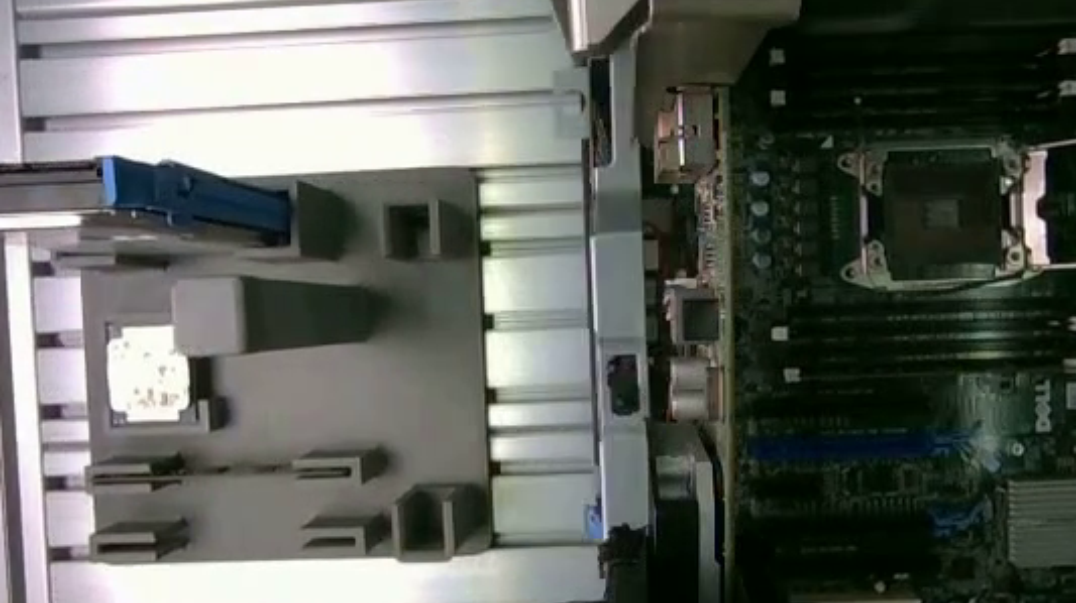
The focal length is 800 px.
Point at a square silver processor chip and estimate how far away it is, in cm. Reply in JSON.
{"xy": [150, 374], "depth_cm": 41.4}
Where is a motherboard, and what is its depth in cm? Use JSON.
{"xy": [953, 257], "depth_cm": 40.3}
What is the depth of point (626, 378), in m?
0.260
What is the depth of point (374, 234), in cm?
42.7
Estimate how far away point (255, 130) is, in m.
0.434
